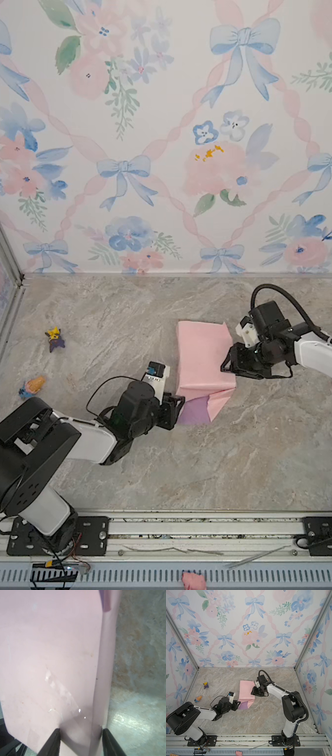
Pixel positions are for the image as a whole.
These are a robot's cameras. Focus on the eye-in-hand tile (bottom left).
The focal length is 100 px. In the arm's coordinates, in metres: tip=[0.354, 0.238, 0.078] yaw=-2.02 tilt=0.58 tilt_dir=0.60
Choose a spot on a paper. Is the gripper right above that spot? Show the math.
Paper: pixel (47, 650)
Spot straight below the gripper: (80, 734)
Gap right in the picture ~ -0.018 m
Gap up in the picture ~ 0.072 m
Picture right, in the arm's axes = (cos(yaw), sin(yaw)) = (cos(-2.02), sin(-2.02)) = (-0.434, -0.901)
Picture up, in the arm's axes = (-sin(yaw), cos(yaw)) = (0.901, -0.434)
Move = gap right * picture right + gap up * picture up = -0.018 * (-0.434, -0.901) + 0.072 * (0.901, -0.434) = (0.073, -0.015) m
Goal = tip + move = (0.354, 0.238) + (0.073, -0.015) = (0.427, 0.223) m
Distance to move = sqrt(0.073**2 + (-0.015)**2) = 0.075 m
Lined up (within 0.02 m)? 0.075 >= 0.02, so no
